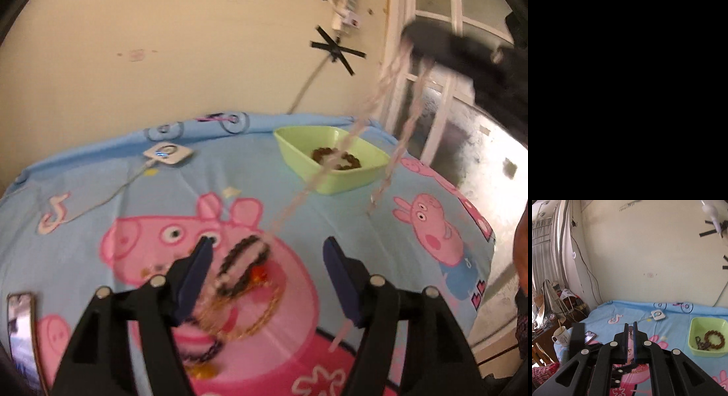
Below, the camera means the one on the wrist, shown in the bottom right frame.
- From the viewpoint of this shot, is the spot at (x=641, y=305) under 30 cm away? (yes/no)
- No
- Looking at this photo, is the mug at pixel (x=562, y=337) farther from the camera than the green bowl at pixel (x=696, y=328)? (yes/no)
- Yes
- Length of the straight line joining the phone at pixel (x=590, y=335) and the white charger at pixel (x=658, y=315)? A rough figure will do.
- ~37 cm
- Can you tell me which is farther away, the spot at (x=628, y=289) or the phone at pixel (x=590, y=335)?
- The spot at (x=628, y=289)
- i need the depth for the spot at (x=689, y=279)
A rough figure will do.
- ~39 cm
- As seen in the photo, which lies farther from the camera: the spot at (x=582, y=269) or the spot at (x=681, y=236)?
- The spot at (x=582, y=269)
